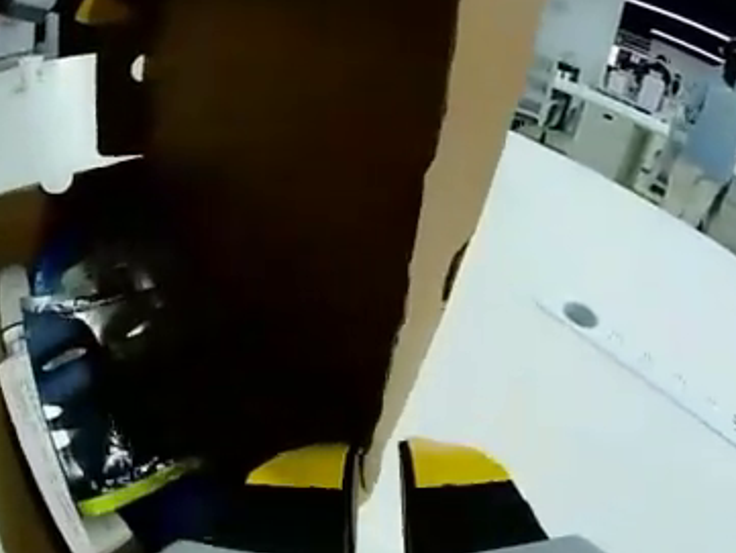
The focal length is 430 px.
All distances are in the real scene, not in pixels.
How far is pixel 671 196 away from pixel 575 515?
262.6 cm

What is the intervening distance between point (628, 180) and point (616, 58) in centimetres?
314.9

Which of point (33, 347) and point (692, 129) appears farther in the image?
point (692, 129)

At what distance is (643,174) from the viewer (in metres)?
2.616

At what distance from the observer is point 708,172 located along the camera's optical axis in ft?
6.087

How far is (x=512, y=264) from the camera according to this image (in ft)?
1.499

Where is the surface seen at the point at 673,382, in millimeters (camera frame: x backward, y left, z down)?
(-331, -294, 108)

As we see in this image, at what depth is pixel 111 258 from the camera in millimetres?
273

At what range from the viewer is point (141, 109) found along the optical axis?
27.6 centimetres

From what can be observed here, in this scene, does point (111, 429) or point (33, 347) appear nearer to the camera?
point (111, 429)

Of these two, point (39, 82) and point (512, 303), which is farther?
point (39, 82)

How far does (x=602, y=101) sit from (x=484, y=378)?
3.059 m

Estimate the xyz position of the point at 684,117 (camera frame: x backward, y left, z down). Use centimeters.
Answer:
(-195.7, -191.6, -93.6)

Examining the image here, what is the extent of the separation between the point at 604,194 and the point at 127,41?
80.0 centimetres

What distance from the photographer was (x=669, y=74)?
3.888 metres

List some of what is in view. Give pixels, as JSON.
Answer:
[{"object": "lid", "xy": [304, 158]}]

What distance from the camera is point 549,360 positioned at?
1.112 feet

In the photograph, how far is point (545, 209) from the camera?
0.604m
